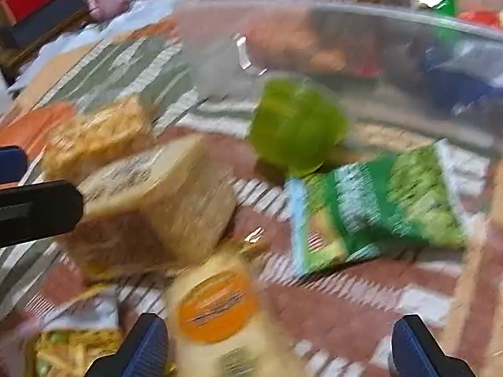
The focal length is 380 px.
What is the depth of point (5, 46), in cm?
93.3
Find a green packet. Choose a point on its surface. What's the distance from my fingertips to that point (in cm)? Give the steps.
Where the fingertips would meet: at (280, 332), depth ≈ 12.9 cm
Green packet: at (362, 211), depth ≈ 15.2 cm
Ahead = object depth − fingertip depth = 15.2 − 12.9 = 2.3 cm
Right of the fingertips ≈ 3.3 cm
Down from the fingertips ≈ -4.3 cm
Distance = √(ahead² + right² + down²) = √(2.3² + 3.3² + (-4.3)²) = 5.9 cm
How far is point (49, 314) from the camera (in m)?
0.169
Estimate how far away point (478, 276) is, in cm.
14.3
